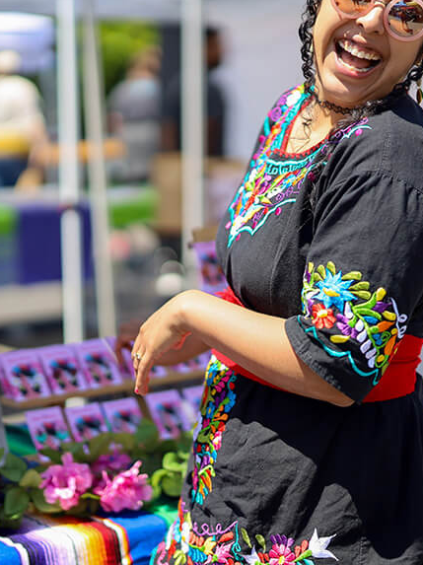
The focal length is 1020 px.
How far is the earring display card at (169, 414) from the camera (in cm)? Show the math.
Endpoints: (155, 391), (177, 437)
Physical size ~ 11.5 cm
Size in pixels = sqrt((177 - 155)**2 + (437 - 391)**2) = 51 px
Distance = focal length * physical size / size in pixels = 1020 * 11.5 / 51 = 230.0 cm
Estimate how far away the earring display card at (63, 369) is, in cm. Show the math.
Endpoints: (54, 345), (72, 393)
Physical size ~ 11.7 cm
Size in pixels = sqrt((72 - 54)**2 + (393 - 345)**2) = 51 px
Distance = focal length * physical size / size in pixels = 1020 * 11.7 / 51 = 234.0 cm
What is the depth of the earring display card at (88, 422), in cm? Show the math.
Endpoints: (82, 404), (92, 438)
Physical size ~ 7.7 cm
Size in pixels = sqrt((92 - 82)**2 + (438 - 404)**2) = 35 px
Distance = focal length * physical size / size in pixels = 1020 * 7.7 / 35 = 224.4 cm
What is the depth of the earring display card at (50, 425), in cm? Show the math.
Endpoints: (40, 409), (54, 448)
Physical size ~ 9.1 cm
Size in pixels = sqrt((54 - 40)**2 + (448 - 409)**2) = 41 px
Distance = focal length * physical size / size in pixels = 1020 * 9.1 / 41 = 226.4 cm
